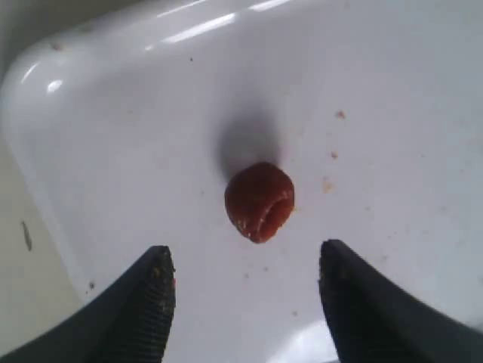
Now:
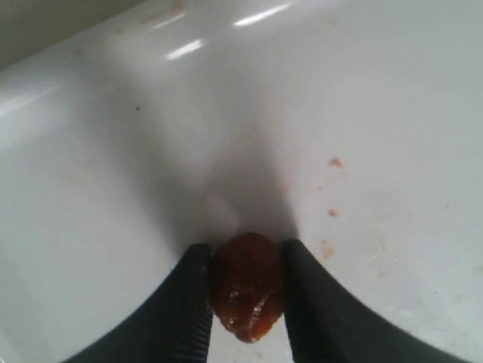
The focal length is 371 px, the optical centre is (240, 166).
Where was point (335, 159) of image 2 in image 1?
[340, 112]
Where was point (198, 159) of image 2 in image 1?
[233, 105]
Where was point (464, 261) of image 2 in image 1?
[433, 200]
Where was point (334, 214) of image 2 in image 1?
[335, 156]
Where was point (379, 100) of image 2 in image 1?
[376, 68]
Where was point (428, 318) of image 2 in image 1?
[401, 245]
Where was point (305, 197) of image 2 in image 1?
[313, 141]
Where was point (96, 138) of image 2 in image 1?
[155, 82]
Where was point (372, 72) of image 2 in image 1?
[373, 45]
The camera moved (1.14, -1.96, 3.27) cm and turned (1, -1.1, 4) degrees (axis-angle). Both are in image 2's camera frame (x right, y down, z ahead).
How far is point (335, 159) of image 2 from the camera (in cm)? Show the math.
Same point in image 1: (340, 112)
Lens distortion: small
Corrected for the turn = (340, 112) rotated by (-1, 1.1, -4) degrees = (344, 111)
Disparity in y = 111 - 159 = -48 px
Pixels from centre = 111 - 166 = -55 px
Depth = (focal length * move down - pixels from centre * move ahead) / disparity = (371 * (-1.96) - (-55) * 3.27) / (-48) = (-727.16 - (-179.85)) / (-48) = -547.31 / (-48) = 11.4 cm
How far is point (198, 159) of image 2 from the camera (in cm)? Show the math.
Same point in image 1: (233, 105)
Lens distortion: small
Corrected for the turn = (233, 105) rotated by (-1, 1.1, -4) degrees = (236, 112)
Disparity in y = 112 - 159 = -47 px
Pixels from centre = 112 - 166 = -54 px
Depth = (focal length * move down - pixels from centre * move ahead) / disparity = (371 * (-1.96) - (-54) * 3.27) / (-47) = (-727.16 - (-176.58)) / (-47) = -550.58 / (-47) = 11.7 cm
